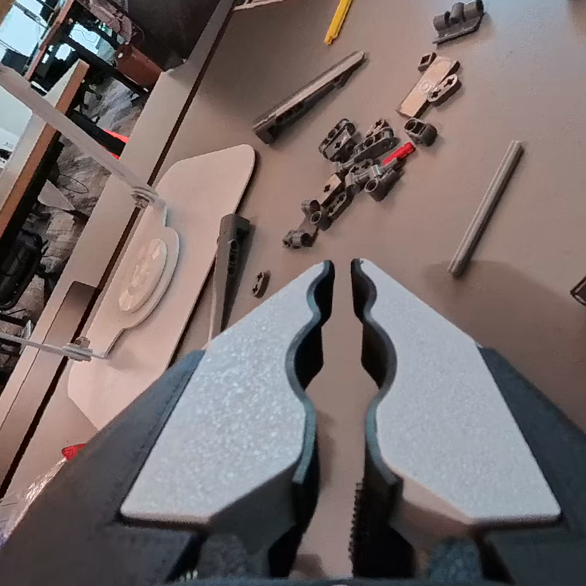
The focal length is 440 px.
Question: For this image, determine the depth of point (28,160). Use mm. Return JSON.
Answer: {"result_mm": 1552}

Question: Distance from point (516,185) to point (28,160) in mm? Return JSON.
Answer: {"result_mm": 1712}

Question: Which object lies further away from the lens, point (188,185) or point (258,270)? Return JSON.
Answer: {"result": "point (188,185)"}

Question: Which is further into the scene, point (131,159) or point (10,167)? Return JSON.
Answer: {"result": "point (10,167)"}

